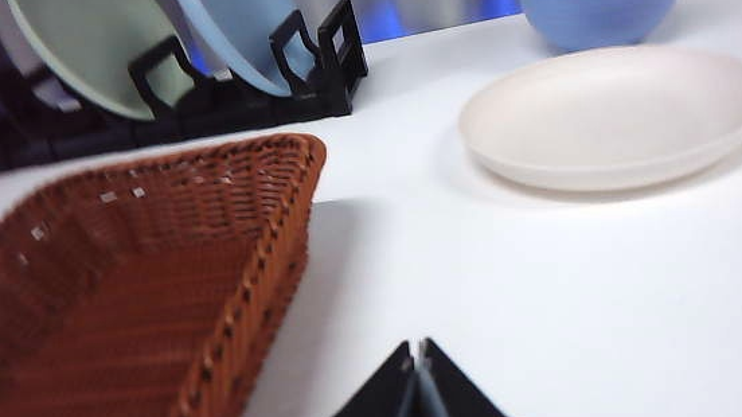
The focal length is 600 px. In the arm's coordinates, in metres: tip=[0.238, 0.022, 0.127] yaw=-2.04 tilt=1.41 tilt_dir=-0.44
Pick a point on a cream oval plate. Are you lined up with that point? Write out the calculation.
Cream oval plate: pixel (621, 116)
Going straight down, the gripper lands: below the picture
Gap right in the picture: about 0.133 m
Gap up in the picture: about 0.333 m
Picture right, in the arm's axes = (cos(yaw), sin(yaw)) = (cos(-2.04), sin(-2.04)) = (-0.452, -0.892)
Picture up, in the arm's axes = (-sin(yaw), cos(yaw)) = (0.892, -0.452)
Move = gap right * picture right + gap up * picture up = 0.133 * (-0.452, -0.892) + 0.333 * (0.892, -0.452) = (0.237, -0.269) m
Target = tip + move = (0.238, 0.022) + (0.237, -0.269) = (0.475, -0.247) m
Length of the move = sqrt(0.237^2 + (-0.269)^2) = 0.359 m
Lined up (within 0.02 m)? 0.359 >= 0.02, so no
